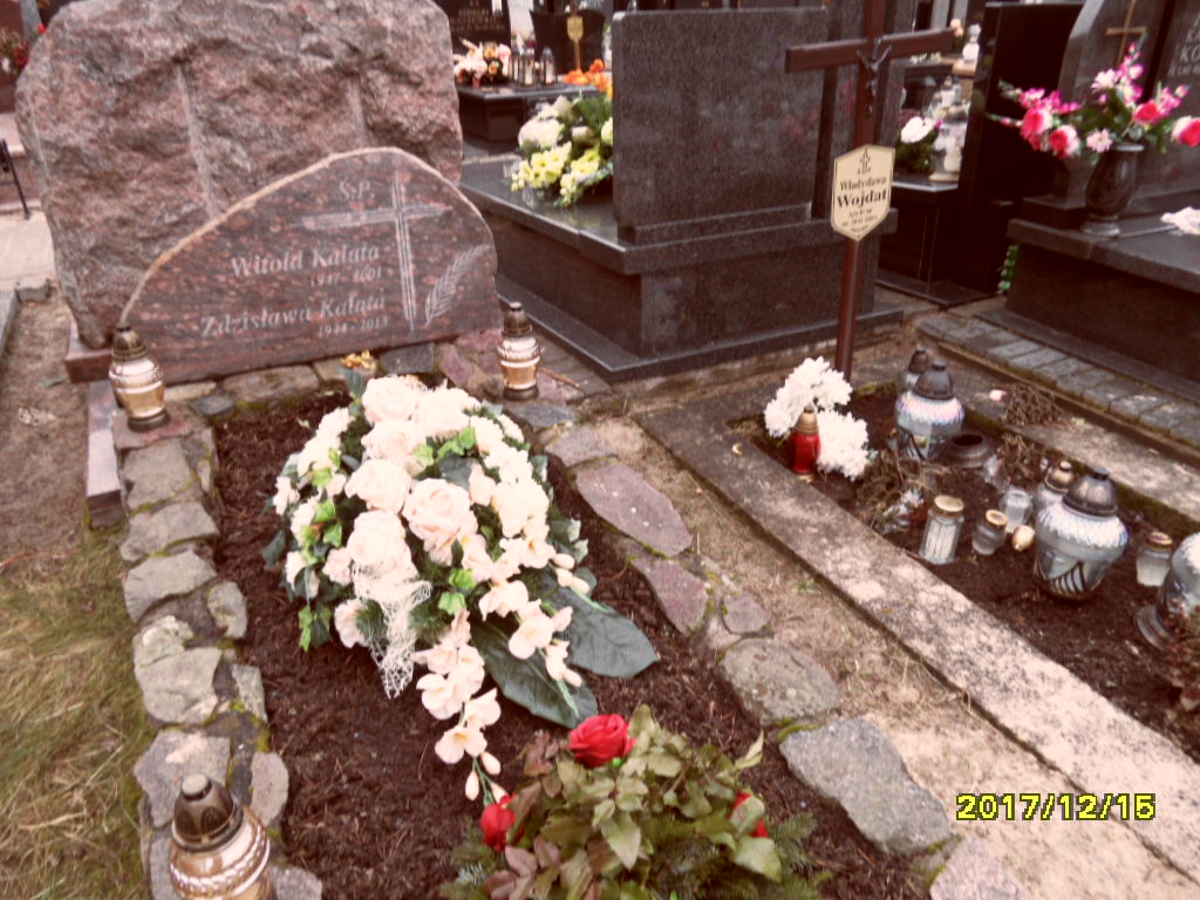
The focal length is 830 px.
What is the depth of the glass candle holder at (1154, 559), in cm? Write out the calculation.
Edge pixels: (1159, 530), (1146, 588)
Real size ≈ 12.6 cm
Size in pixels = √((1159 - 1146)² + (588 - 530)²) = 59 px
Depth = focal length · real size / size in pixels = 830 · 12.6 / 59 = 177.3 cm
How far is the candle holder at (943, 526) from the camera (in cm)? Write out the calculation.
Edge pixels: (950, 495), (933, 565)
Real size ≈ 16.5 cm
Size in pixels = √((950 - 933)² + (565 - 495)²) = 72 px
Depth = focal length · real size / size in pixels = 830 · 16.5 / 72 = 190.2 cm
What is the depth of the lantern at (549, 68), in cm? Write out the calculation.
Edge pixels: (547, 47), (549, 84)
Real size ≈ 34.6 cm
Size in pixels = √((549 - 547)² + (84 - 47)²) = 37 px
Depth = focal length · real size / size in pixels = 830 · 34.6 / 37 = 776.2 cm
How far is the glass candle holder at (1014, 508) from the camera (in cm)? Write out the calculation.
Edge pixels: (1011, 485), (1011, 532)
Real size ≈ 10.5 cm
Size in pixels = 532 - 485 = 47 px
Depth = focal length · real size / size in pixels = 830 · 10.5 / 47 = 185.4 cm
